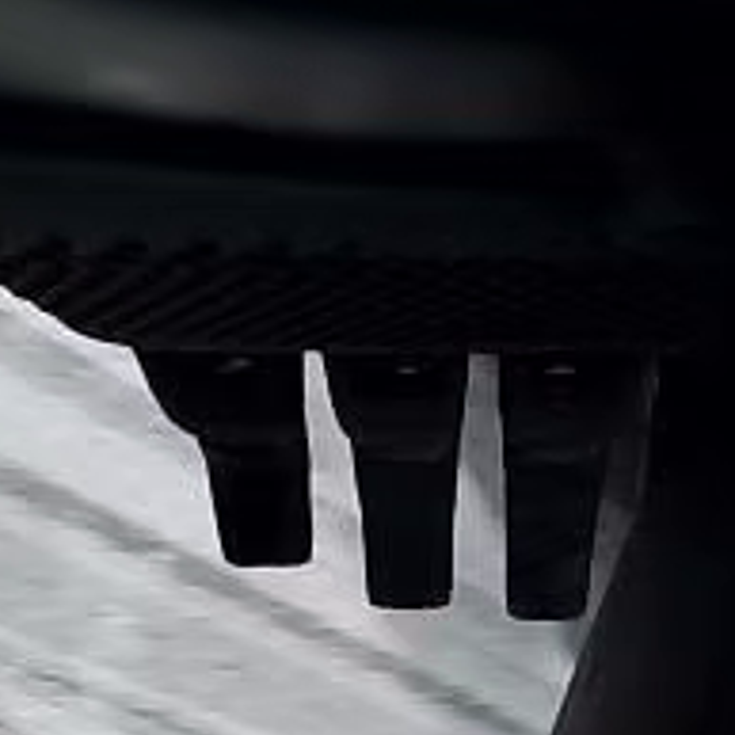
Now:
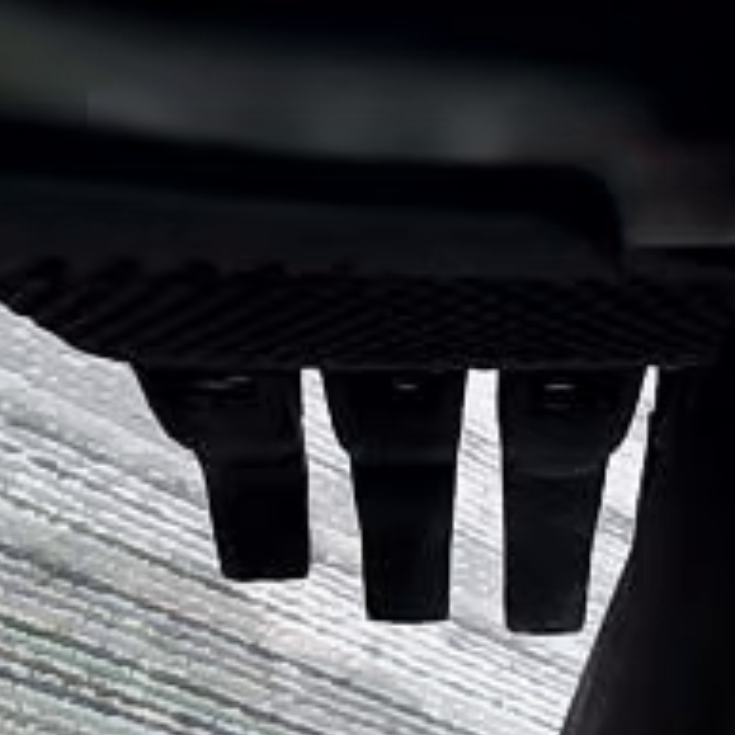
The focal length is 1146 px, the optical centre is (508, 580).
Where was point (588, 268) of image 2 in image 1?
on the gripper
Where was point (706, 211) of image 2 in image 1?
on the gripper
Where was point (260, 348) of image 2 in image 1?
on the gripper
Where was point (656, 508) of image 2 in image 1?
on the gripper
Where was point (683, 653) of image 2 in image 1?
on the gripper
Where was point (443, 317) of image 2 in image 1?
on the gripper
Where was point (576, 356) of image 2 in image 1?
on the gripper
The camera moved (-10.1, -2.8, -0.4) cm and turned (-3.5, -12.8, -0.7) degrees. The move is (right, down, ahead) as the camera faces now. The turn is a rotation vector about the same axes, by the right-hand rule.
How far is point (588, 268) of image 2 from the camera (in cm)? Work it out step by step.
In image 1: it moves with the camera, so can't triangulate
Depth by eye: about 6.5 cm
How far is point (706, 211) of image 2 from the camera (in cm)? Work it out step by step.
In image 1: it moves with the camera, so can't triangulate
Depth by eye: about 5.9 cm
